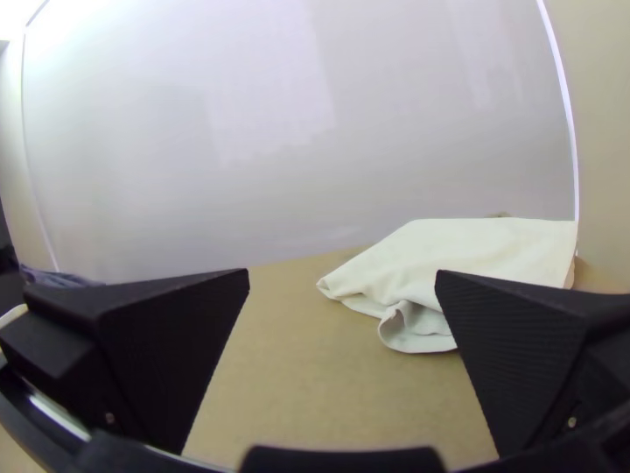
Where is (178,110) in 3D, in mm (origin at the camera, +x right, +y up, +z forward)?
(-349, 299, 646)

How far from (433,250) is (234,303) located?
12.37 inches

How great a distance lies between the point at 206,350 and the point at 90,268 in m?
1.145

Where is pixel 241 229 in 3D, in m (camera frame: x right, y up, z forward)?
(-0.181, 0.014, 0.721)

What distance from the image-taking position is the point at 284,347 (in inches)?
13.03

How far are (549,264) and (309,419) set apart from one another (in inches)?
10.72

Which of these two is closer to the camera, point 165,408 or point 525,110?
point 165,408

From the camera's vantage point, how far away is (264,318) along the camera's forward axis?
0.403 m

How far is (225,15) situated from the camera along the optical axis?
1.804 feet

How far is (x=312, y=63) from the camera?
56.7cm

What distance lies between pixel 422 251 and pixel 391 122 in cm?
34.3

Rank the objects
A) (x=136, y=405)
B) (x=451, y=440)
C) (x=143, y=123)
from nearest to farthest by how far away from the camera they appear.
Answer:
(x=136, y=405) → (x=451, y=440) → (x=143, y=123)

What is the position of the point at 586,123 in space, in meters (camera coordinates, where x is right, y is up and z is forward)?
(0.705, 0.272, 0.500)

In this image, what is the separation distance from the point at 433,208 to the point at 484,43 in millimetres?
410

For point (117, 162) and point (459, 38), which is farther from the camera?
point (117, 162)

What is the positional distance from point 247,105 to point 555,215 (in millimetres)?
819

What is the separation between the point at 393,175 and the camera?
626mm

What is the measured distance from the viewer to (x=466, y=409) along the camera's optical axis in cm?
18.1

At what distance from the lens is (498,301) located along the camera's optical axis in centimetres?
6.5

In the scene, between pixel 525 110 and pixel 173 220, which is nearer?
pixel 525 110

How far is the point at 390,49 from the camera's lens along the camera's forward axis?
0.533 m

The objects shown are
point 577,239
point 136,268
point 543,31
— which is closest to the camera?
point 577,239

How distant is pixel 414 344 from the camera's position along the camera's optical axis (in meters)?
0.262
